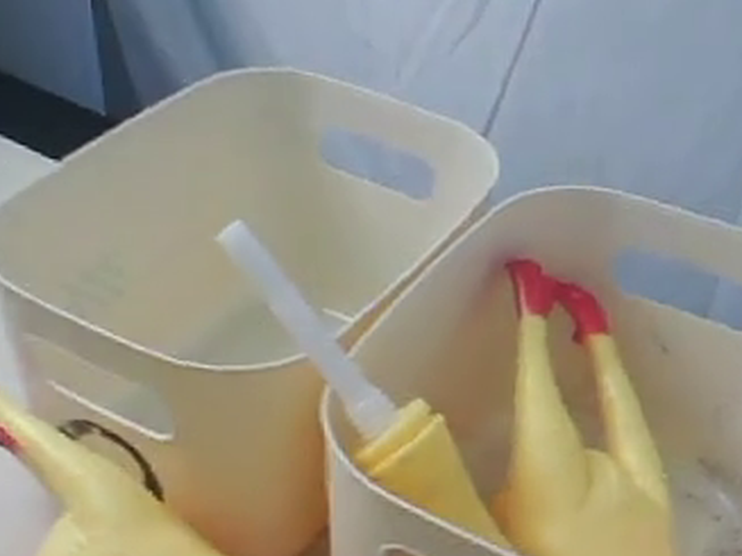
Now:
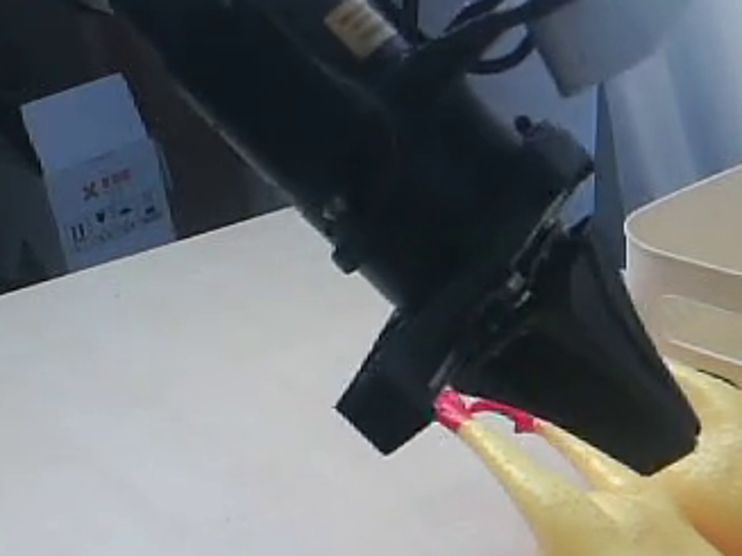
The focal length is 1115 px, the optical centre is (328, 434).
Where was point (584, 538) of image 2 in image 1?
out of view
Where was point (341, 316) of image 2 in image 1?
out of view
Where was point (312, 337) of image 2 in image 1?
out of view
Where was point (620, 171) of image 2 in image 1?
[111, 6]
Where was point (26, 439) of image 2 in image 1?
out of view
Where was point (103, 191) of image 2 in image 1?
out of view
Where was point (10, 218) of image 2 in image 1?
out of view
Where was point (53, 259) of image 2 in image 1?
out of view
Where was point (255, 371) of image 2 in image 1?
out of view
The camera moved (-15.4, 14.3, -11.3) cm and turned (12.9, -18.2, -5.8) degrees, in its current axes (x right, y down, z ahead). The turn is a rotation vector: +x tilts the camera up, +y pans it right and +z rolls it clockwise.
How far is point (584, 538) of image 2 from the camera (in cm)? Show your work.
Match in image 1: out of view, so can't triangulate
Depth by eye ≈ 49.5 cm
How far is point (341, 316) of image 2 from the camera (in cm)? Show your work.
Match in image 1: out of view, so can't triangulate
Depth by eye ≈ 92.0 cm
